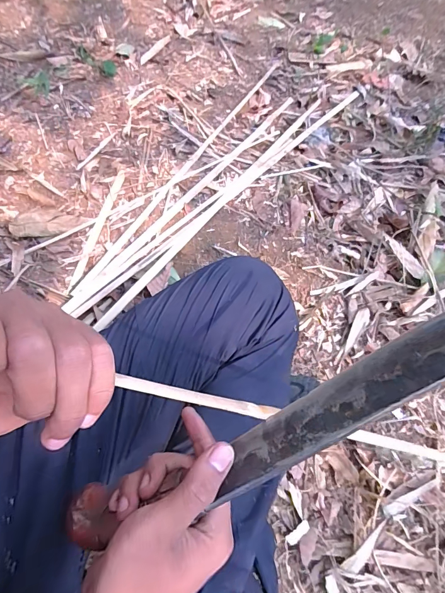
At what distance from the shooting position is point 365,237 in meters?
0.711

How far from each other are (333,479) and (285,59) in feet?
3.470

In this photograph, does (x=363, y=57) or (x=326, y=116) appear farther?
(x=363, y=57)

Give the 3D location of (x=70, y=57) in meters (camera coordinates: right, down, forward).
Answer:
(-0.419, -0.664, 0.900)

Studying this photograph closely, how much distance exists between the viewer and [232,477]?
236 millimetres

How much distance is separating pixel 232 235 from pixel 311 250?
156 mm

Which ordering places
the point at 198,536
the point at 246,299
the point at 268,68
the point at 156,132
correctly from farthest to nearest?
1. the point at 268,68
2. the point at 156,132
3. the point at 246,299
4. the point at 198,536

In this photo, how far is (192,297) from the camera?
1.318 ft

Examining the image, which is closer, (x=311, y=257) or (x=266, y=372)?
(x=266, y=372)

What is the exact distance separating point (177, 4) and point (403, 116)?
83.4cm

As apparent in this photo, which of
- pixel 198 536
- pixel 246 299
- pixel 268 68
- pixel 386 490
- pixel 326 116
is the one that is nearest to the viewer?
pixel 198 536

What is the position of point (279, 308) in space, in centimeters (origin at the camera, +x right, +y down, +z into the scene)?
(6.4, 1.1, 40.9)

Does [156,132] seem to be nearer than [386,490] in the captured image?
No

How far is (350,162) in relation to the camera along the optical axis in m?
0.784

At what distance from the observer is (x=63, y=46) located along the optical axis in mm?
939

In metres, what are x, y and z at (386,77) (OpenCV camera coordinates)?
(0.470, -0.636, 0.997)

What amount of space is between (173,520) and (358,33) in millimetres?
1381

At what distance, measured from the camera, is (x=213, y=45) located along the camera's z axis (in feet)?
3.290

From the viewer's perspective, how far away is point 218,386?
401 millimetres

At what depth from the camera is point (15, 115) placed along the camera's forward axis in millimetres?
804

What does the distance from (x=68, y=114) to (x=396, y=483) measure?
0.980 meters

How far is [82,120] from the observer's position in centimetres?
80.1

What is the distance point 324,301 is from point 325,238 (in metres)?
0.141
